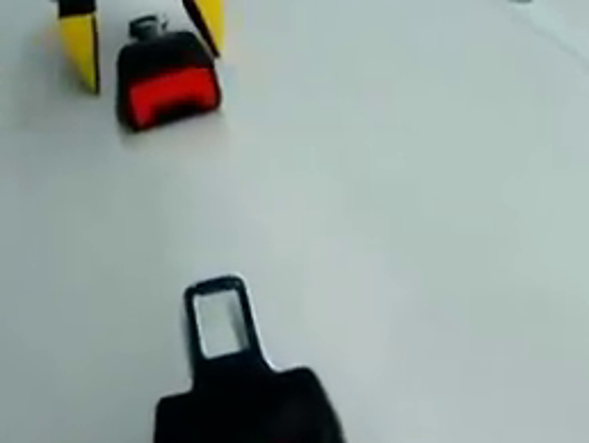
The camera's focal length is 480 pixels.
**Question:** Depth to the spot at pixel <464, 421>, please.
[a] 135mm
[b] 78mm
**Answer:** a

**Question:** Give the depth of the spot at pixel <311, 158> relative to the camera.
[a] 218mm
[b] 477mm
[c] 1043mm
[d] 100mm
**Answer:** a

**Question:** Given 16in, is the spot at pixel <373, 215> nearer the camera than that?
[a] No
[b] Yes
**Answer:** b

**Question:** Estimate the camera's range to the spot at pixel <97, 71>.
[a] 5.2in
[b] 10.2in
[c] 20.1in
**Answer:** b

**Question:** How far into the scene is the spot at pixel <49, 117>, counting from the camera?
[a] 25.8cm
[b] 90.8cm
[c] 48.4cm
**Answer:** a

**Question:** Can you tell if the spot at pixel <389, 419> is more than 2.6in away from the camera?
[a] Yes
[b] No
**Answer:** a

